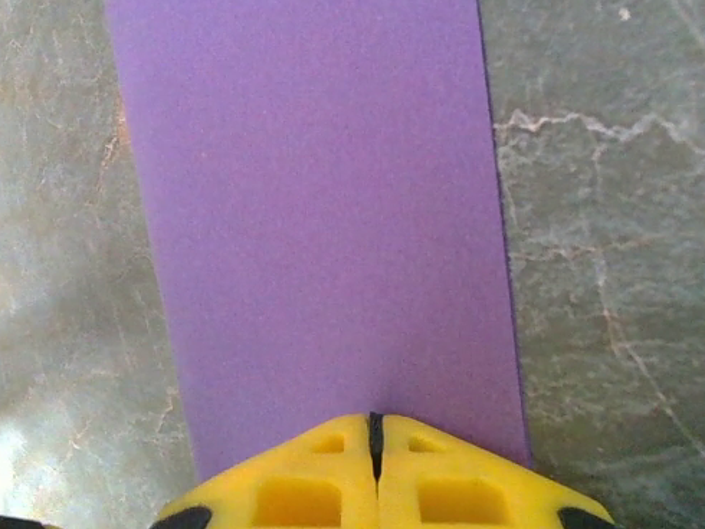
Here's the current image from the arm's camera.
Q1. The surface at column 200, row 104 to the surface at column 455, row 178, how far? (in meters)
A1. Roughly 0.064m.

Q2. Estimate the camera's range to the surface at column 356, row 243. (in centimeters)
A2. Roughly 9.1cm.

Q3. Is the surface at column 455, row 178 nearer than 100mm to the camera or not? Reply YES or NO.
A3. YES.

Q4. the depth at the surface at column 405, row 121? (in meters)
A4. Roughly 0.078m.

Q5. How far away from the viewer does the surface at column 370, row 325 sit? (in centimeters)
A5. Roughly 9.3cm.

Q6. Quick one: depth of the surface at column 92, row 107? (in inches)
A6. Roughly 6.0in.

